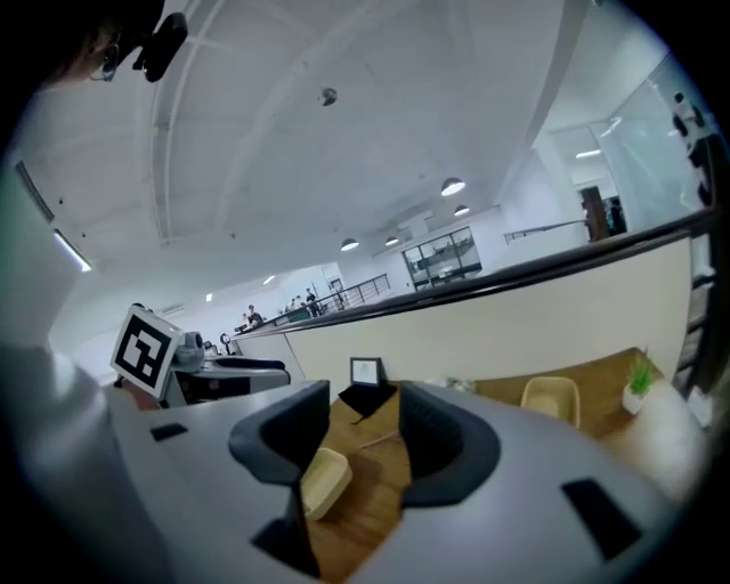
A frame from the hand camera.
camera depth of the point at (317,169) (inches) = 111
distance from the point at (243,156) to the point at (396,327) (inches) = 128
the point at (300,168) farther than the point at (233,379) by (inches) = 98
